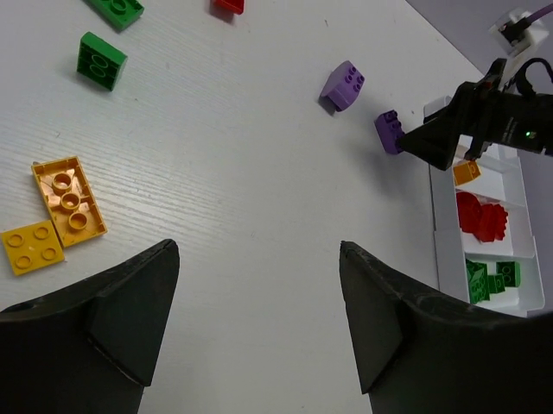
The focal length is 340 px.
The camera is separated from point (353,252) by 12.6 cm.
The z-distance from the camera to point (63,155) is 27.4 cm.
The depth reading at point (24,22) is 27.4 cm.
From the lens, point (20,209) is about 25.3 cm away.
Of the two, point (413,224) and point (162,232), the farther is point (413,224).
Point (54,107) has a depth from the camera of 27.6 cm.
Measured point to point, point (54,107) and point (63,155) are 4.1 cm apart.
